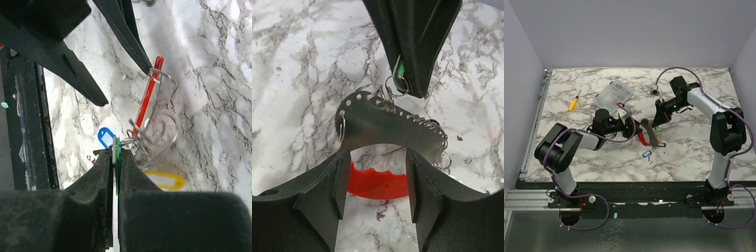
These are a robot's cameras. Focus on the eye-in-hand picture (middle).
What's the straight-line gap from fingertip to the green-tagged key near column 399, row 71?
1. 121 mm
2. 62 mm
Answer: 2
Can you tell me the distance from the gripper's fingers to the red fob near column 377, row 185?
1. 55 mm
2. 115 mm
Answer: 1
